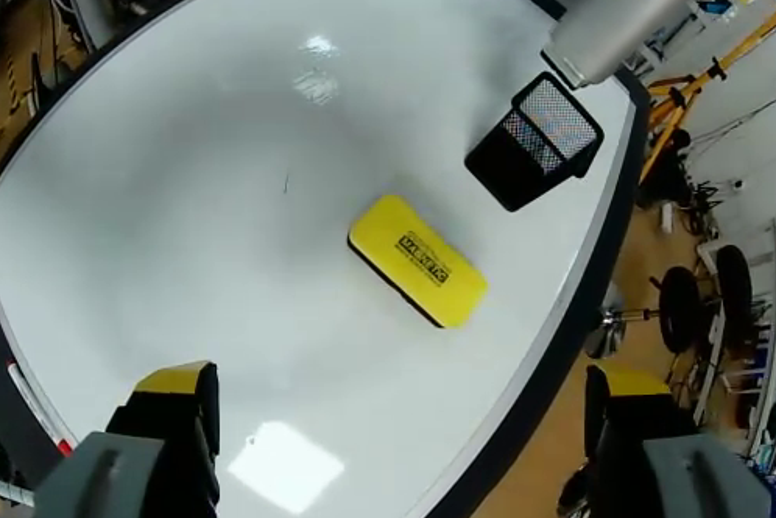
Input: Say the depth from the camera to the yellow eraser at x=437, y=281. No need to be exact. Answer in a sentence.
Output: In this image, the depth of the yellow eraser at x=437, y=281 is roughly 24 centimeters.
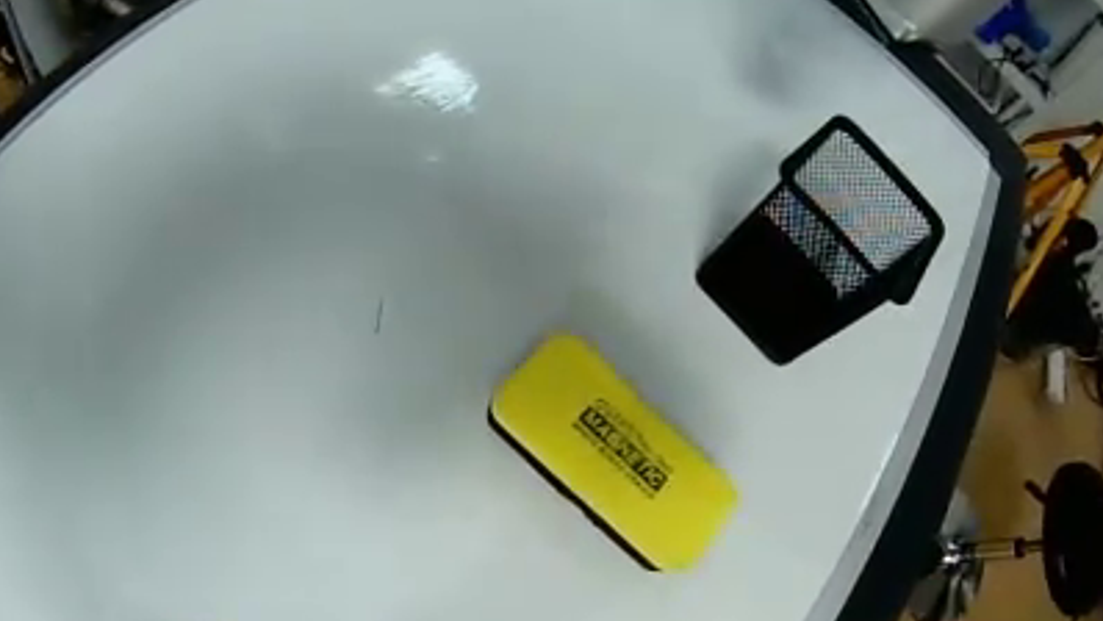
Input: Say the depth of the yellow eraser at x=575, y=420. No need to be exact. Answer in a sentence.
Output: In this image, the depth of the yellow eraser at x=575, y=420 is roughly 24 centimeters.
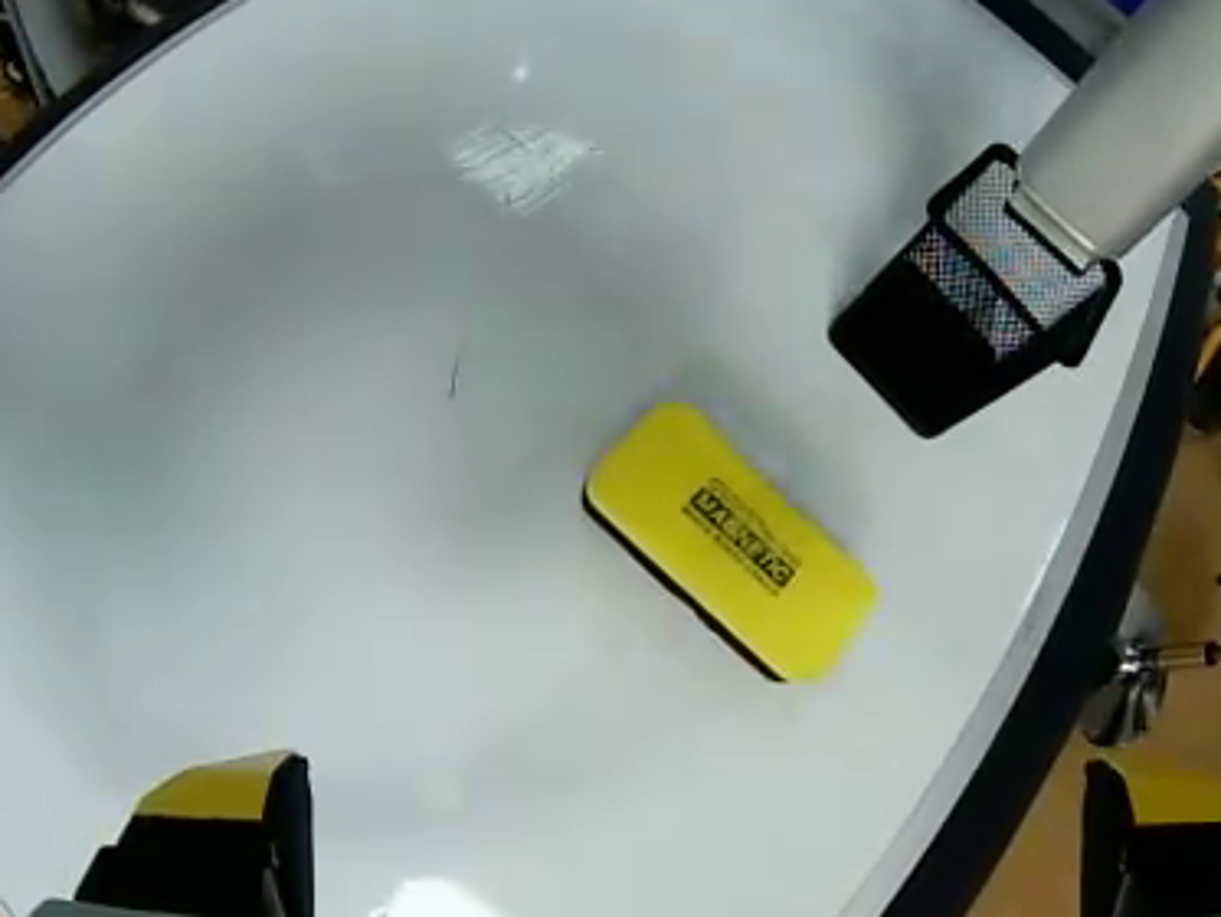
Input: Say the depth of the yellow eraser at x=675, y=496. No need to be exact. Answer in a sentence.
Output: In this image, the depth of the yellow eraser at x=675, y=496 is roughly 24 centimeters.
